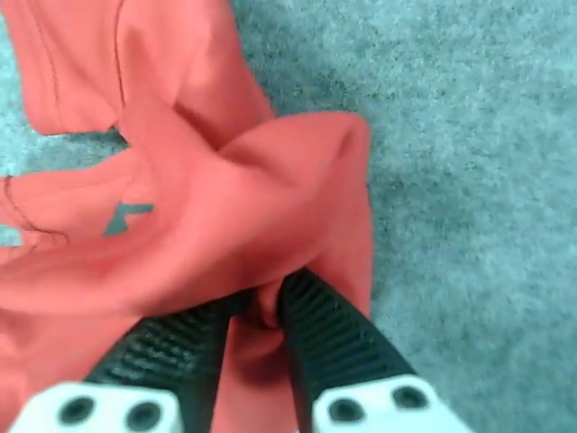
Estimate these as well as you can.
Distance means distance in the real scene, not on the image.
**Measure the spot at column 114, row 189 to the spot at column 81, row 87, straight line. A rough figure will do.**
37 mm.

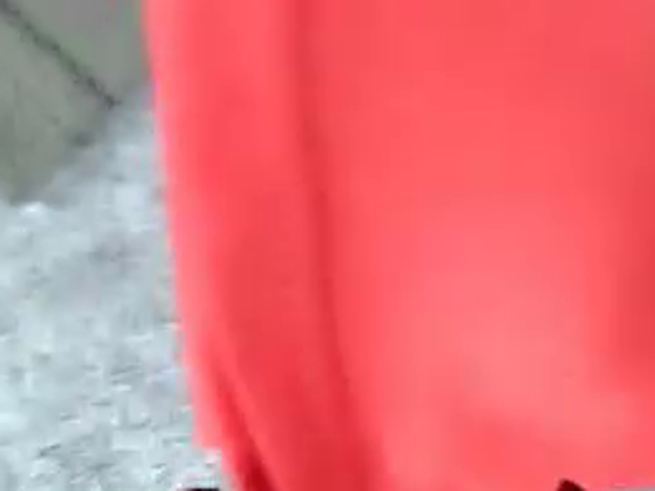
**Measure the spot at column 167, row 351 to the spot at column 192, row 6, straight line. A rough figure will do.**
49 mm.

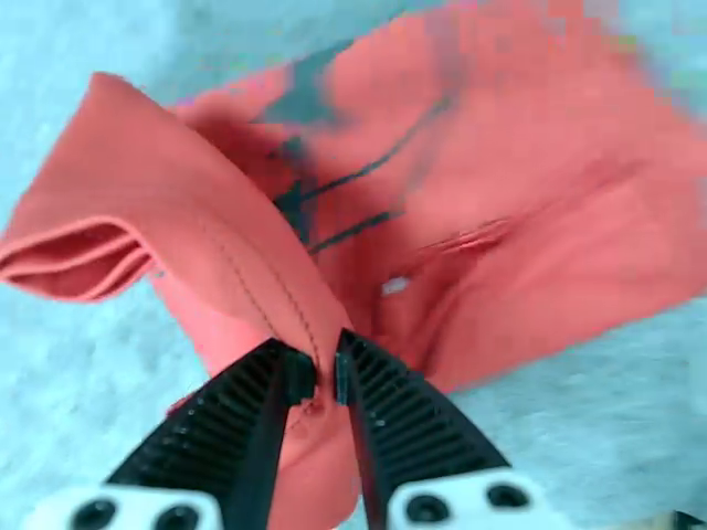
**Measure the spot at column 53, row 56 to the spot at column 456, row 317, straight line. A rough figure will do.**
180 mm.

